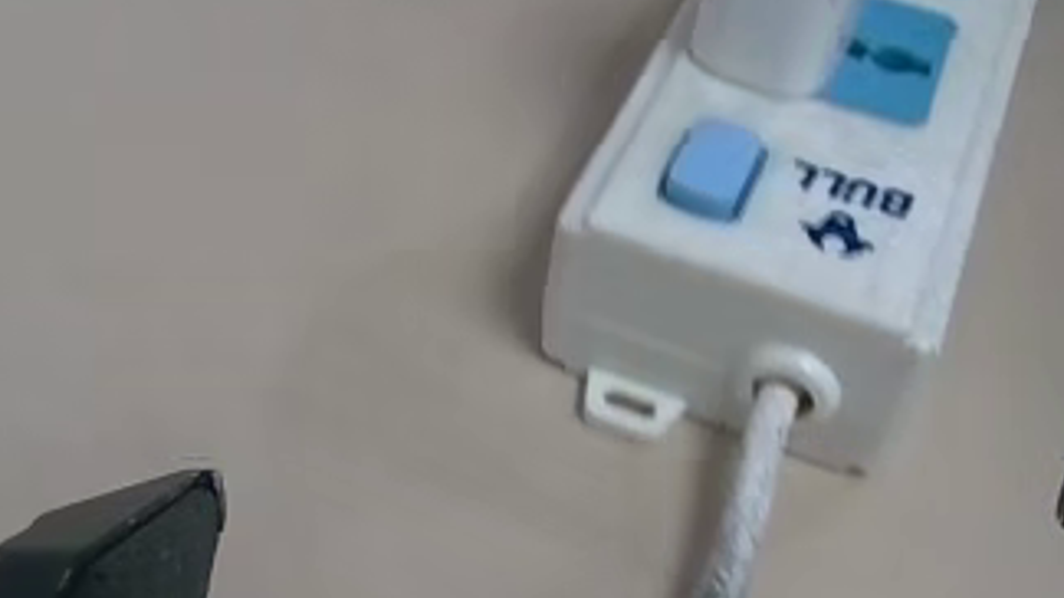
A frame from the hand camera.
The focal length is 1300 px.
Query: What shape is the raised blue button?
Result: Rectangular with rounded corners
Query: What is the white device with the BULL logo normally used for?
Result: Supplying power to plugged-in devices
Query: Compute the depth of the small blue switch at (x=707, y=172) in camera coordinates.
Result: 7.1 in
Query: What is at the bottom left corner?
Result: It is the dark, pointed tip of a gripper finger.
Query: Determine the physical width of the small blue switch at (x=707, y=172).
Result: 0.5 in
